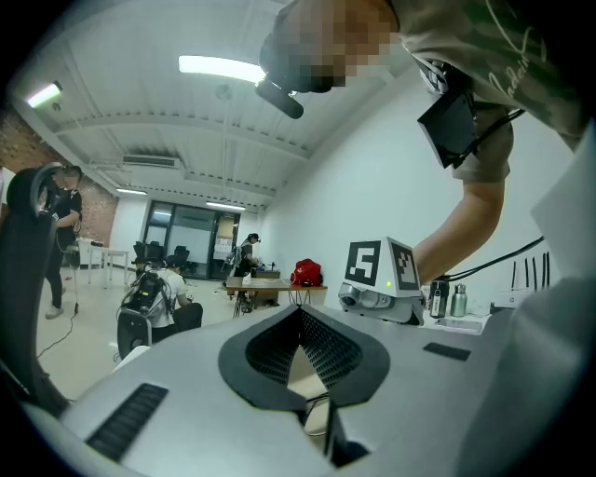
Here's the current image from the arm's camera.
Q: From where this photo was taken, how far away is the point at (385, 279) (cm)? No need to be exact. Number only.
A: 14
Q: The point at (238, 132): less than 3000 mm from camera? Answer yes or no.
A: yes
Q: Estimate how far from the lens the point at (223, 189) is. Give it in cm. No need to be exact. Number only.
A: 376
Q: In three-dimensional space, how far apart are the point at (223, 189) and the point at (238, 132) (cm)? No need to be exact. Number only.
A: 234
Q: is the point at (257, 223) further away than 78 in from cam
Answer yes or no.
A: yes
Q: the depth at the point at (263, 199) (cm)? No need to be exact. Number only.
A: 447
